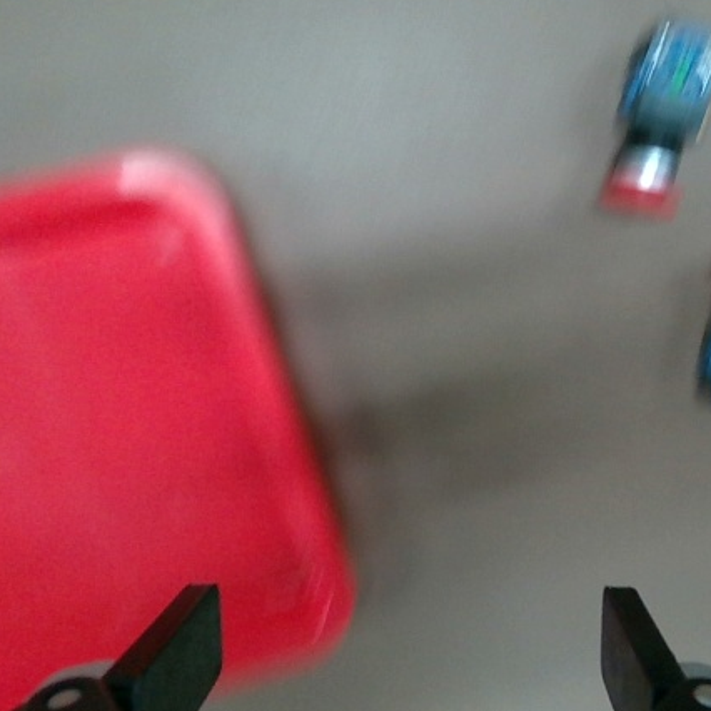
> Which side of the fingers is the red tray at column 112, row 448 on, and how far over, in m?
left: 0.16 m
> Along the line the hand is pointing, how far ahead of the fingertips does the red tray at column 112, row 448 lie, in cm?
16 cm
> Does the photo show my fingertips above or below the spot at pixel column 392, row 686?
above
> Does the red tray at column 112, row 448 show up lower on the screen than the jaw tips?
no
